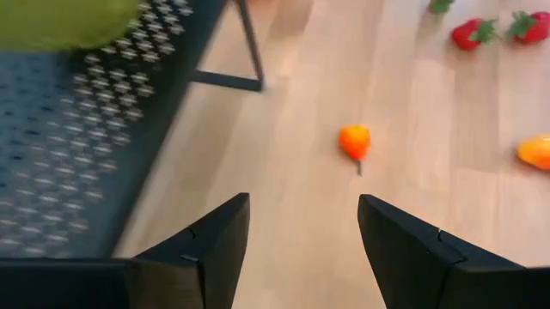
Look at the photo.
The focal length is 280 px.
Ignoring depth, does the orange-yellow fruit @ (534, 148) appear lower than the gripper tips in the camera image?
No

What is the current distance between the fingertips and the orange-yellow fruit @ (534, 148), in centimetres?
Around 27.9 centimetres

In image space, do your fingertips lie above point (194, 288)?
Yes

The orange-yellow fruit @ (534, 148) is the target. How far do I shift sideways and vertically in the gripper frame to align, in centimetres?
Right by 23.3 centimetres and down by 2.6 centimetres

